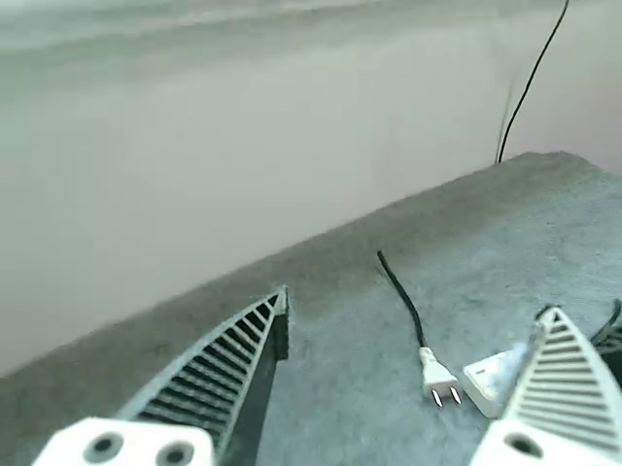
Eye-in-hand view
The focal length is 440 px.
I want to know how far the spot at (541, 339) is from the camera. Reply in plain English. The distance between the lens and the spot at (541, 339) is 10 cm.
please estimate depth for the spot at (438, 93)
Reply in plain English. From the lens, the spot at (438, 93) is about 55 cm away.
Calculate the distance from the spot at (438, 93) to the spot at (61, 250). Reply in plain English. The distance of the spot at (438, 93) from the spot at (61, 250) is about 45 cm.
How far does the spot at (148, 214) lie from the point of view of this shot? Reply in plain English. The depth of the spot at (148, 214) is 41 cm.
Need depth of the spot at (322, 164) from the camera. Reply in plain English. The estimated depth of the spot at (322, 164) from the camera is 49 cm.
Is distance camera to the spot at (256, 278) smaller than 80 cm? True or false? True
